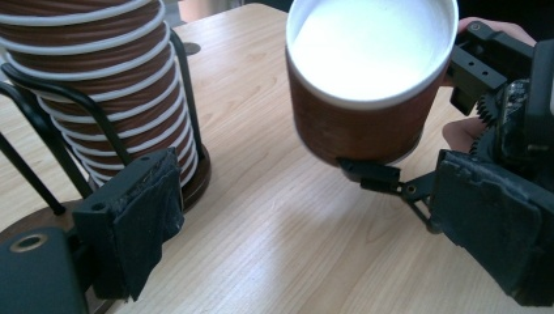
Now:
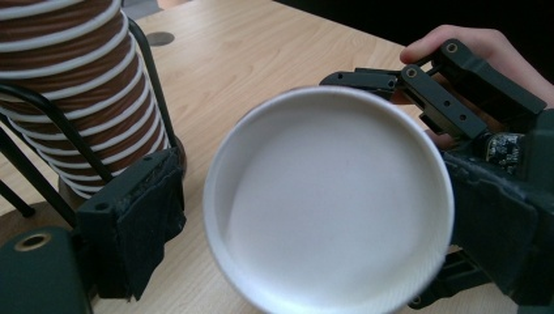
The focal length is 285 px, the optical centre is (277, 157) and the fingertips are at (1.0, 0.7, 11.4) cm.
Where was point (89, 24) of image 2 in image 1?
[138, 31]
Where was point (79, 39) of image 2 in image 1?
[127, 45]
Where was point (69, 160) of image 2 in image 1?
[104, 160]
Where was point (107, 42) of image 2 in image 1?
[151, 49]
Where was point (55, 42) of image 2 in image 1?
[107, 47]
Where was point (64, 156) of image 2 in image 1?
[100, 156]
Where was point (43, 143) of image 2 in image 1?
[82, 143]
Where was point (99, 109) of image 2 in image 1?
[139, 112]
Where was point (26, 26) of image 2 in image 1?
[83, 32]
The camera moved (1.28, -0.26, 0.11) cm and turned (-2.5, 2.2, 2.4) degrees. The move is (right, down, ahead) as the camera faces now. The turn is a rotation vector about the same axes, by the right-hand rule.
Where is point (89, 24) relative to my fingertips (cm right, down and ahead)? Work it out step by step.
Match in image 1: (138, 31)
Lens distortion: small
Without the rotation = (138, 31) rotated by (2.5, -2.2, -2.4) degrees = (115, 20)
Shift in x = 115 − 89 = 26 px
Pixels from centre = 115 − 277 = -162 px
Depth = (focal length × move right − pixels from centre × move ahead) ÷ shift = (285 × 1.28 − (-162) × 0.11) ÷ 26 = (364.8 − (-17.82)) ÷ 26 = 382.62 ÷ 26 = 14.7 cm
Right of the camera = (x − centre x) × depth ÷ focal length = (89 − 277) × 14.7 ÷ 285 = -9.7 cm
Down from the camera = (y − centre y) × depth ÷ focal length = (24 − 157) × 14.7 ÷ 285 = -6.9 cm
Offset = (right, down, depth) − fingertips = (-9.7, -6.9, 14.7) − (1.0, 0.7, 11.4) = (-10.7, -7.6, 3.3) cm
Is that point where the fingertips would close? no
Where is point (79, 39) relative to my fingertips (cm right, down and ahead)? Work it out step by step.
Match in image 1: (127, 45)
Lens distortion: small
Without the rotation = (127, 45) rotated by (2.5, -2.2, -2.4) degrees = (105, 35)
Shift in x = 105 − 79 = 26 px
Pixels from centre = 105 − 277 = -172 px
Depth = (focal length × move right − pixels from centre × move ahead) ÷ shift = (285 × 1.28 − (-172) × 0.11) ÷ 26 = (364.8 − (-18.92)) ÷ 26 = 383.72 ÷ 26 = 14.8 cm
Right of the camera = (x − centre x) × depth ÷ focal length = (79 − 277) × 14.8 ÷ 285 = -10.3 cm
Down from the camera = (y − centre y) × depth ÷ focal length = (39 − 157) × 14.8 ÷ 285 = -6.1 cm
Offset = (right, down, depth) − fingertips = (-10.3, -6.1, 14.8) − (1.0, 0.7, 11.4) = (-11.3, -6.8, 3.4) cm
Is that point where the fingertips would close? no
